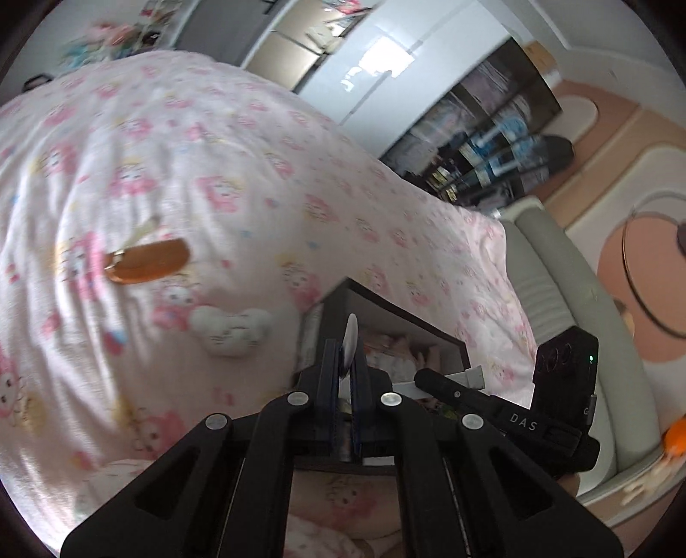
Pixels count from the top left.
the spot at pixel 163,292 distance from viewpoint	27 cm
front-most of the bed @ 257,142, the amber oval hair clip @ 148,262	the amber oval hair clip
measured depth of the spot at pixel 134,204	28 cm
